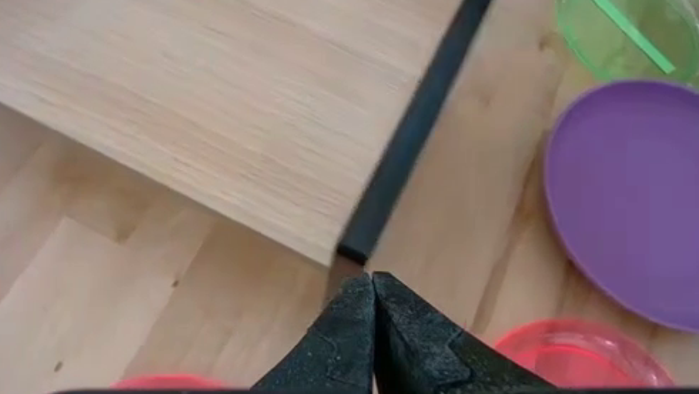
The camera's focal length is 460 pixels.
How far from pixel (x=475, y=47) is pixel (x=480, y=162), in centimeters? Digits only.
10.7

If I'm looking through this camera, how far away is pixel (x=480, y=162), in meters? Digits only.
0.356

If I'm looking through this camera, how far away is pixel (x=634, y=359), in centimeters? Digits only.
30.9

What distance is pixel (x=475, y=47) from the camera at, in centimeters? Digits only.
39.8

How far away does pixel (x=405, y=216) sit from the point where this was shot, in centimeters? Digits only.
33.2

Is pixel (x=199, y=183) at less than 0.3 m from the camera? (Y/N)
Y

